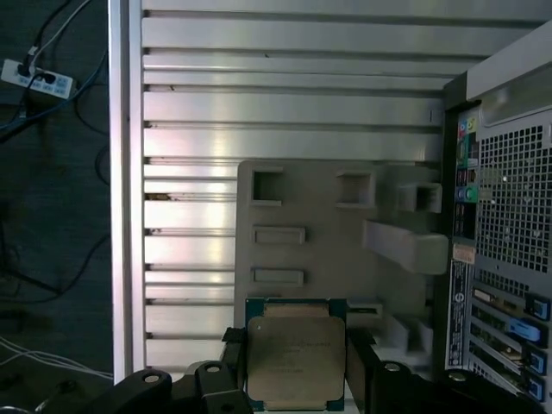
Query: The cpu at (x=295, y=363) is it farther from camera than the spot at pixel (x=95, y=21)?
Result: No.
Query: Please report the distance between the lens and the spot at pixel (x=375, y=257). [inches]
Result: About 15.1 in.
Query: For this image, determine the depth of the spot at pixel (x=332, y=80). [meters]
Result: About 0.376 m.
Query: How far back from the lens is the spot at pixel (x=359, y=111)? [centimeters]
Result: About 37.9 cm.
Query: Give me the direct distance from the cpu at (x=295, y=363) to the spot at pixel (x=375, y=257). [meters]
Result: About 0.263 m.
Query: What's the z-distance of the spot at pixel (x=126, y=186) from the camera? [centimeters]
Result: About 38.0 cm.
